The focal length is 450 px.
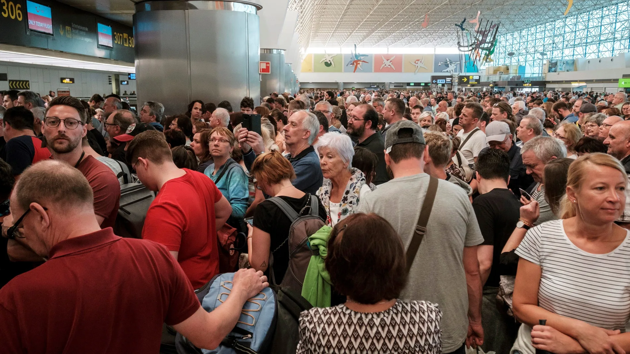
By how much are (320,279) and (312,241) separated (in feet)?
0.68

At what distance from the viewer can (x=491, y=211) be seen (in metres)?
2.97

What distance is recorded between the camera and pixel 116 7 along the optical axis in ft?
34.6

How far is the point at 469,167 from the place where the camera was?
488cm

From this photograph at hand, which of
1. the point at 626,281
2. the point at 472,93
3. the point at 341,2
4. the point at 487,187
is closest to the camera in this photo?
the point at 626,281

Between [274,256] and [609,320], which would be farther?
[274,256]

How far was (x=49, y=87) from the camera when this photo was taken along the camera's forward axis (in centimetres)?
1922

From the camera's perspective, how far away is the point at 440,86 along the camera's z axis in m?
46.8

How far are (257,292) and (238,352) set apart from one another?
0.26 metres

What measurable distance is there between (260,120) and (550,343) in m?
3.21

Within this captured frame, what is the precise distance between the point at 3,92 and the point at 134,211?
36.7 ft

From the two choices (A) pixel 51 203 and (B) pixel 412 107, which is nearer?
(A) pixel 51 203

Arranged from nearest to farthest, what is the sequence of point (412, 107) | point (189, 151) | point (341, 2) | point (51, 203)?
point (51, 203) < point (189, 151) < point (412, 107) < point (341, 2)

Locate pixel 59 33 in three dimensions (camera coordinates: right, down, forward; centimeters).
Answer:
(-576, -323, 1009)

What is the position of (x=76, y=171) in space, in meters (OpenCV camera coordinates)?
(-0.86, -0.02, 1.62)

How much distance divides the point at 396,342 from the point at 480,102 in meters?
15.0

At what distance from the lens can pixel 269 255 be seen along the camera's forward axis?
8.75 feet

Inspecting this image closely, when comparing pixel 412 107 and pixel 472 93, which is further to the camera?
pixel 472 93

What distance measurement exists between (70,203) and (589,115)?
7735 millimetres

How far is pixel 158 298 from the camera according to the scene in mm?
1632

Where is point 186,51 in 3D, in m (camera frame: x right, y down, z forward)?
(-2.49, -2.43, 8.68)

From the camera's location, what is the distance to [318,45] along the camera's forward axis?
197 ft

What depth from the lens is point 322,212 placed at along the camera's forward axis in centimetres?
282
